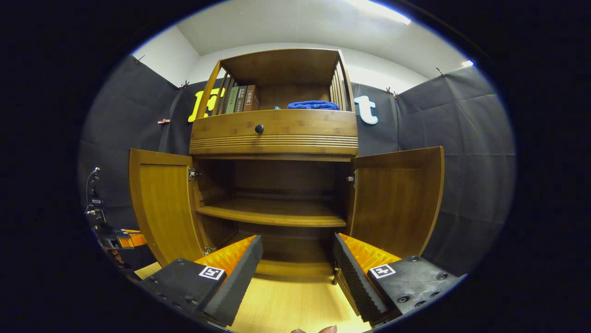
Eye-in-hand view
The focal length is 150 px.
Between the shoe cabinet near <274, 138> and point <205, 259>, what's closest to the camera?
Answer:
point <205, 259>
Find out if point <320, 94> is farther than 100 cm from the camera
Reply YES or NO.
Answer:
NO
